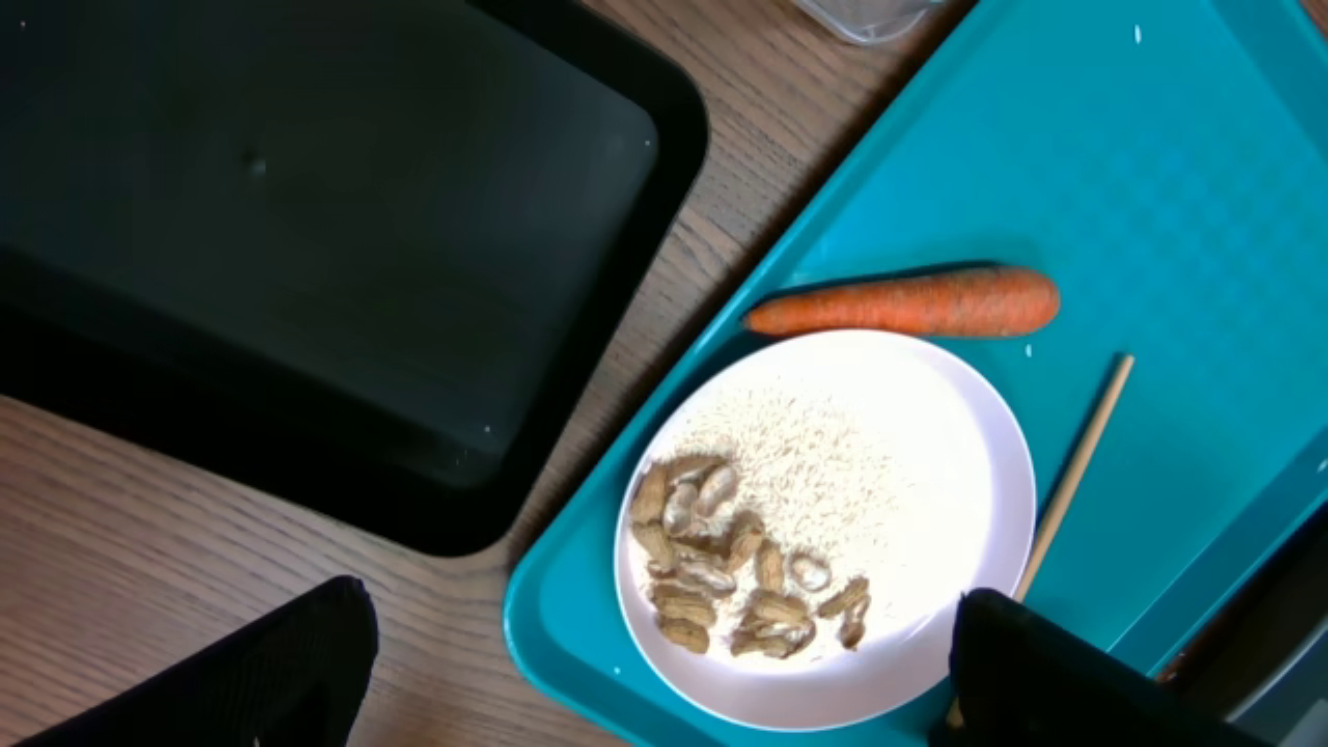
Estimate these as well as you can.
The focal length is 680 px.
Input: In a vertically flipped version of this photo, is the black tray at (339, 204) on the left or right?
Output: left
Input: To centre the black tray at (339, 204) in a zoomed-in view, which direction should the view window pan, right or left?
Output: left
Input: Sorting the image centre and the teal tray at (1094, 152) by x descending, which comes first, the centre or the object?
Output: the object
